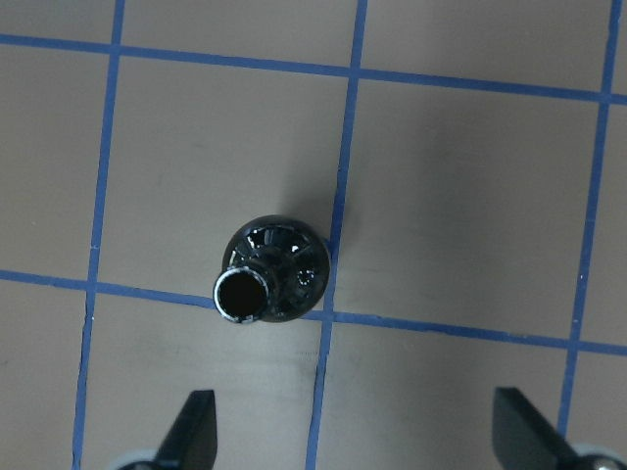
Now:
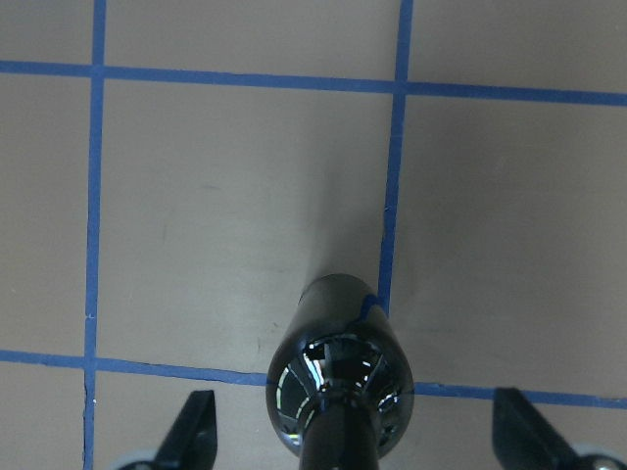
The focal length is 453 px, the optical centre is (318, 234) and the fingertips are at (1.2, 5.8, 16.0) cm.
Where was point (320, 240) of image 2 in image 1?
[285, 192]
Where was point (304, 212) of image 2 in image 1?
[273, 169]
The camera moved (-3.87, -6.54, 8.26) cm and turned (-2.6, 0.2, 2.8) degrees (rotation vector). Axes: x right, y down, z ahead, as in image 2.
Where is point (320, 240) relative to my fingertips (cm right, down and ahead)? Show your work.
Same point in image 1: (285, 192)
Lens distortion: small
Without the rotation = (285, 192) rotated by (2.6, -0.2, -2.8) degrees = (281, 173)
Disparity in y = 173 - 240 = -67 px
Pixels from centre = 173 - 234 = -61 px
Depth = (focal length × move down - pixels from centre × move ahead) / disparity = (453 × (-6.54) - (-61) × 8.26) / (-67) = (-2962.62 - (-503.86)) / (-67) = -2458.76 / (-67) = 36.7 cm
Right of the camera = (x - centre x) × depth / focal length = (320 - 318) × 36.7 / 453 = 0.2 cm
Down from the camera = (y - centre y) × depth / focal length = (240 - 234) × 36.7 / 453 = 0.5 cm
From the fingertips = (right, down, depth) - fingertips = (0.2, 0.5, 36.7) - (1.2, 5.8, 16.0) = (-1.0, -5.3, 20.7) cm
Between the fingers? no
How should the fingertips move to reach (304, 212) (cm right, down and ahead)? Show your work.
Same point in image 1: (273, 169)
Lens distortion: small
Without the rotation = (273, 169) rotated by (2.6, -0.2, -2.8) degrees = (267, 150)
Disparity in y = 150 - 212 = -62 px
Pixels from centre = 150 - 234 = -84 px
Depth = (focal length × move down - pixels from centre × move ahead) / disparity = (453 × (-6.54) - (-84) × 8.26) / (-62) = (-2962.62 - (-693.84)) / (-62) = -2268.78 / (-62) = 36.6 cm
Right of the camera = (x - centre x) × depth / focal length = (304 - 318) × 36.6 / 453 = -1.1 cm
Down from the camera = (y - centre y) × depth / focal length = (212 - 234) × 36.6 / 453 = -1.8 cm
From the fingertips = (right, down, depth) - fingertips = (-1.1, -1.8, 36.6) - (1.2, 5.8, 16.0) = (-2.3, -7.6, 20.6) cm
Between the fingers? no
